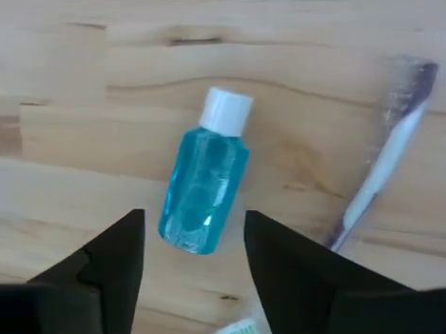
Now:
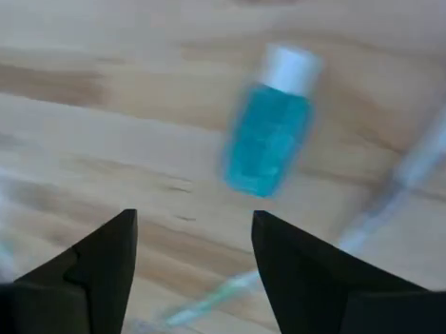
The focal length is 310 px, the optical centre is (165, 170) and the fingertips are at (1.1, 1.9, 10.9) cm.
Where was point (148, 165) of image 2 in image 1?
[73, 222]
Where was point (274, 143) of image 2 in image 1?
[212, 189]
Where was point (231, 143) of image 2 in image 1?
[164, 193]
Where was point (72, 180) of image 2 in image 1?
out of view
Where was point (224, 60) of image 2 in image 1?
[154, 103]
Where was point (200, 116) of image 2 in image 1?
[128, 165]
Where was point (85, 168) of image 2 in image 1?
out of view
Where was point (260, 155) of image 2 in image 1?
[198, 203]
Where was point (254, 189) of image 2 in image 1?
[194, 244]
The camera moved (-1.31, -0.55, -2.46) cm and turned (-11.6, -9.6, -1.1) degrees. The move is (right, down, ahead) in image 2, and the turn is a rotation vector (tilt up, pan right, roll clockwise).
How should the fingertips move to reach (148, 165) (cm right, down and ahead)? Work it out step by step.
Match in image 1: (73, 222)
Lens distortion: small
With the camera's turn undone = (73, 222) rotated by (11.6, 9.6, 1.1) degrees = (128, 157)
Disparity in x = 128 - 148 = -20 px
Pixels from centre = 128 - 165 = -37 px
Depth = (focal length × move right - pixels from centre × move ahead) / disparity = (310 × (-1.31) - (-37) × (-2.46)) / (-20) = (-406.1 - 91.02) / (-20) = -497.12 / (-20) = 24.9 cm
Right of the camera = (x - centre x) × depth / focal length = (148 - 165) × 24.9 / 310 = -1.4 cm
Down from the camera = (y - centre y) × depth / focal length = (165 - 170) × 24.9 / 310 = -0.4 cm
From the fingertips = (right, down, depth) - fingertips = (-1.4, -0.4, 24.9) - (1.1, 1.9, 10.9) = (-2.5, -2.3, 14.0) cm
Between the fingers? no
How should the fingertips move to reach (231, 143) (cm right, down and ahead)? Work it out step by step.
Match in image 1: (164, 193)
Lens distortion: small
With the camera's turn undone = (164, 193) rotated by (11.6, 9.6, 1.1) degrees = (217, 130)
Disparity in x = 217 - 231 = -14 px
Pixels from centre = 217 - 165 = 52 px
Depth = (focal length × move right - pixels from centre × move ahead) / disparity = (310 × (-1.31) - 52 × (-2.46)) / (-14) = (-406.1 - (-127.92)) / (-14) = -278.18 / (-14) = 19.9 cm
Right of the camera = (x - centre x) × depth / focal length = (231 - 165) × 19.9 / 310 = 4.2 cm
Down from the camera = (y - centre y) × depth / focal length = (143 - 170) × 19.9 / 310 = -1.7 cm
From the fingertips = (right, down, depth) - fingertips = (4.2, -1.7, 19.9) - (1.1, 1.9, 10.9) = (3.1, -3.6, 9.0) cm
Between the fingers? no
